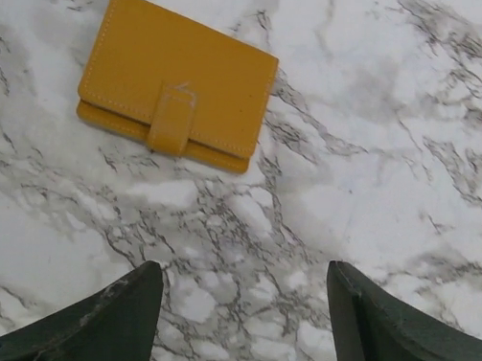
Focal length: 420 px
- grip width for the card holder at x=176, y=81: 10.2 cm
